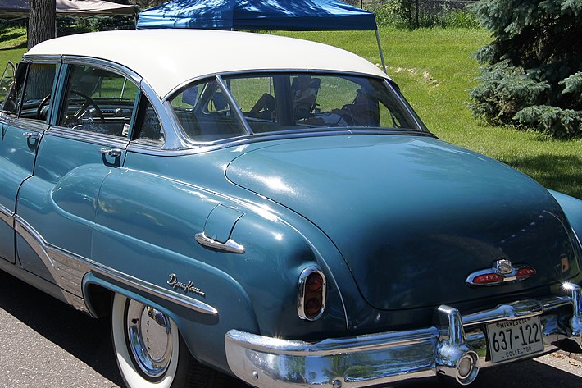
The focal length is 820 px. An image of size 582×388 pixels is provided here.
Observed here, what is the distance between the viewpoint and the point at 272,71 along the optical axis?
4.64 meters

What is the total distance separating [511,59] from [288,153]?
11.1 metres

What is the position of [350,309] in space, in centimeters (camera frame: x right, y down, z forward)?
(24, 46, 333)

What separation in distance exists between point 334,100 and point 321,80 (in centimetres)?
14

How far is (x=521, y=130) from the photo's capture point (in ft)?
44.8

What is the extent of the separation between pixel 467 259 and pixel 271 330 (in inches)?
37.1

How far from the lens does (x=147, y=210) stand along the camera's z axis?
3.84 meters

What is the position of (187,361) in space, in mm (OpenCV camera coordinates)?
(-482, 774, 3802)

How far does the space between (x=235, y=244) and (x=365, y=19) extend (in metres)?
10.1

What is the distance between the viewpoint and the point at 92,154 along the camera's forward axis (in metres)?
4.54

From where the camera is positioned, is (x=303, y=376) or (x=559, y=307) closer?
(x=303, y=376)

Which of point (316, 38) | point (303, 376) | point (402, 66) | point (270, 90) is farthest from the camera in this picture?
point (316, 38)

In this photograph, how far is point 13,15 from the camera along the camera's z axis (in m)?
20.5

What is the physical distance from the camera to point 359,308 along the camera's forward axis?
3350 millimetres

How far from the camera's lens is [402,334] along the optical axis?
3.33 m

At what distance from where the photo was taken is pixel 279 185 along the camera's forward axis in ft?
11.9

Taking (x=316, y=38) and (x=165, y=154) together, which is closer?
(x=165, y=154)

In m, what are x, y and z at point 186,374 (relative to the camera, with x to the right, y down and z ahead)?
(-0.49, 0.84, 3.83)

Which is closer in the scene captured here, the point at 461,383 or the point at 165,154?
the point at 461,383

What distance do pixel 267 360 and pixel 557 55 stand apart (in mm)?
11961

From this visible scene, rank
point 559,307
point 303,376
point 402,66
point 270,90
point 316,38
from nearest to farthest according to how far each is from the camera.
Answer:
point 303,376, point 559,307, point 270,90, point 402,66, point 316,38

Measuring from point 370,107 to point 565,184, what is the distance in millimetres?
5142

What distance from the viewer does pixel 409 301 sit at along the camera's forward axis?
11.3 feet
